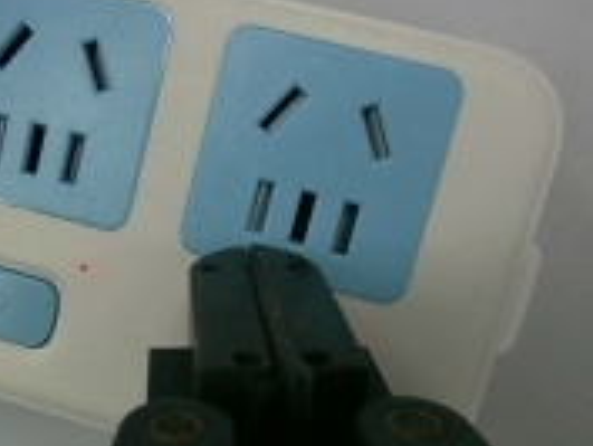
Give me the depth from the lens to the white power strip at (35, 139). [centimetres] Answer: ~10.9cm
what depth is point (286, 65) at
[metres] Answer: ~0.108m
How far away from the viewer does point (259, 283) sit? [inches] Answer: ~3.6in
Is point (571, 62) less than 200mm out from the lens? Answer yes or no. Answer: Yes
